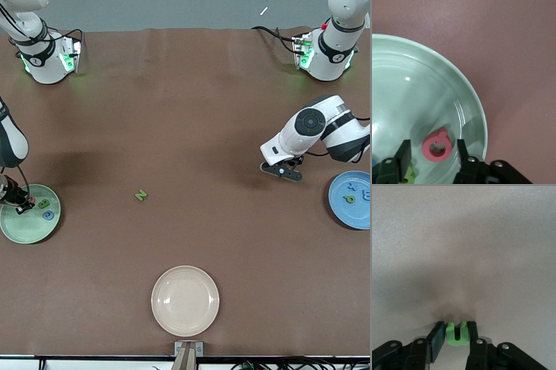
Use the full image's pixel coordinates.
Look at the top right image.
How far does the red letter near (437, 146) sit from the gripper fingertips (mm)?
Estimated at 4 mm.
